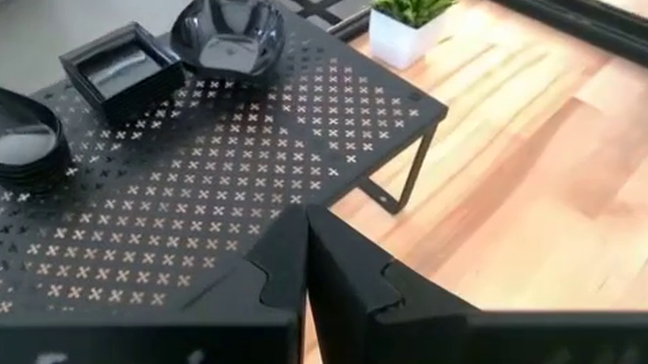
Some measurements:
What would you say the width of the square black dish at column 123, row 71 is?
6.3 cm.
